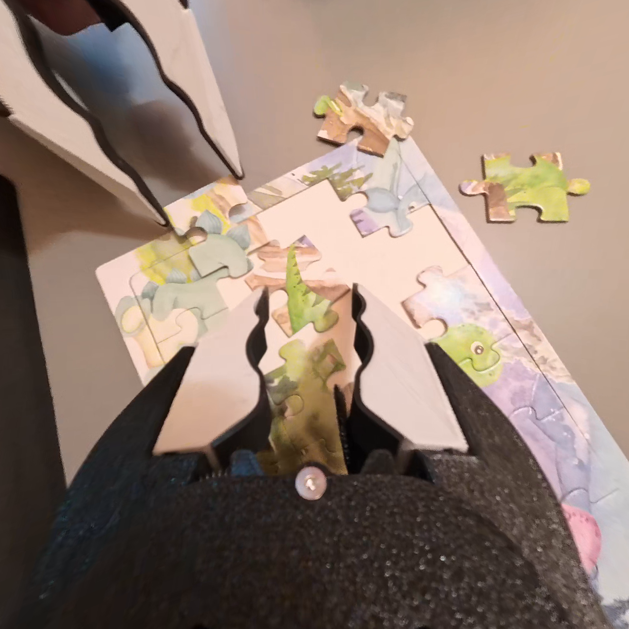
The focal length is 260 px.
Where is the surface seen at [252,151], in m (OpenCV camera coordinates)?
(-0.040, -0.106, 0.172)

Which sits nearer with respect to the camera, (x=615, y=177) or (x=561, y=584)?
(x=561, y=584)

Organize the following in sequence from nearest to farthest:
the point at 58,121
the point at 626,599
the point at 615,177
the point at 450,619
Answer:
1. the point at 450,619
2. the point at 58,121
3. the point at 626,599
4. the point at 615,177

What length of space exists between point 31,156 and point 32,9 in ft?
0.29

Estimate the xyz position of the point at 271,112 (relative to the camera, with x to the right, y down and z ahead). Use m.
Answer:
(-0.029, -0.135, 0.176)

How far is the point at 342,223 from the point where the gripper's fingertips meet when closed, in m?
0.05

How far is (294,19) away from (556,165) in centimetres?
20.2

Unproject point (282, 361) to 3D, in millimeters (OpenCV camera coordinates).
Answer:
(-18, 27, 153)

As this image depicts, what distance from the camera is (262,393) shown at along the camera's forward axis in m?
0.07

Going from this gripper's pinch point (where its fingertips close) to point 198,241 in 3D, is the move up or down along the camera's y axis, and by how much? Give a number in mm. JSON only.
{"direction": "up", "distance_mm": 30}

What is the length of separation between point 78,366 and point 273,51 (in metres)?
0.24

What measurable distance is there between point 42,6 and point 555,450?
1.071ft

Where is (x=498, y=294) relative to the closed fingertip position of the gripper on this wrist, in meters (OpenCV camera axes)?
(0.108, 0.003, 0.002)

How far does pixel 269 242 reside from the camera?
6.43 inches

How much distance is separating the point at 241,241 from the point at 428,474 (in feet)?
0.49

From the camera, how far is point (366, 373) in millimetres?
81

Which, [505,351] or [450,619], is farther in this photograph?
[505,351]

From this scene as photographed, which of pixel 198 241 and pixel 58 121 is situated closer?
pixel 58 121

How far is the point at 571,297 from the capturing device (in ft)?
0.50

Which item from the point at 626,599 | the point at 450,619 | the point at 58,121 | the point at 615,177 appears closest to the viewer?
the point at 450,619

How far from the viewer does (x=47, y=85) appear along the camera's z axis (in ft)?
0.34

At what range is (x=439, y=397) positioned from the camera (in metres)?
0.07

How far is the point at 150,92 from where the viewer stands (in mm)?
180

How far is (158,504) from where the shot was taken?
0.171ft

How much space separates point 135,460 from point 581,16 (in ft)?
1.12

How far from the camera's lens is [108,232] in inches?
6.57

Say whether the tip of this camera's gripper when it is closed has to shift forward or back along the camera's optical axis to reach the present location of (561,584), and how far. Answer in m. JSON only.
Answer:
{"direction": "back", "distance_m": 0.110}
